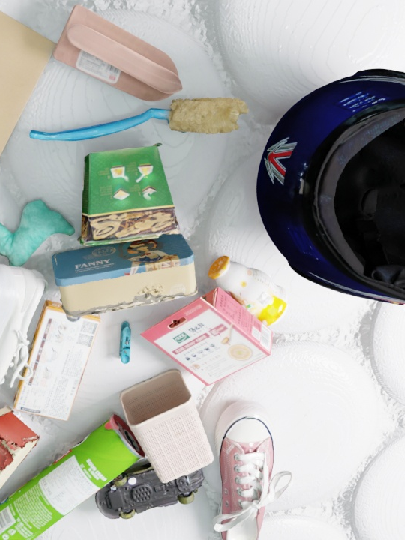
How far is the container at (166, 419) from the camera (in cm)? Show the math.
Edges: (146, 379), (188, 474)
Actual size ≈ 13.9 cm
Size in pixels = √((188 - 146)² + (474 - 379)²) = 104 px
Focal length ≈ 690 px
Depth = focal length × actual size / size in pixels = 690 × 13.9 / 104 = 92.2 cm
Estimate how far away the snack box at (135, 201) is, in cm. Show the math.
Edges: (129, 148), (129, 241)
Actual size ≈ 10.9 cm
Size in pixels = 241 - 148 = 93 px
Depth = focal length × actual size / size in pixels = 690 × 10.9 / 93 = 80.9 cm
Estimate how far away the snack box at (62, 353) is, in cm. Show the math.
Edges: (60, 304), (24, 412)
Actual size ≈ 14.9 cm
Size in pixels = √((60 - 24)² + (412 - 304)²) = 114 px
Depth = focal length × actual size / size in pixels = 690 × 14.9 / 114 = 90.2 cm
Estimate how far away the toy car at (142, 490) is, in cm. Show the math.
Edges: (95, 501), (203, 473)
Actual size ≈ 15.7 cm
Size in pixels = √((203 - 95)² + (501 - 473)²) = 112 px
Depth = focal length × actual size / size in pixels = 690 × 15.7 / 112 = 96.7 cm
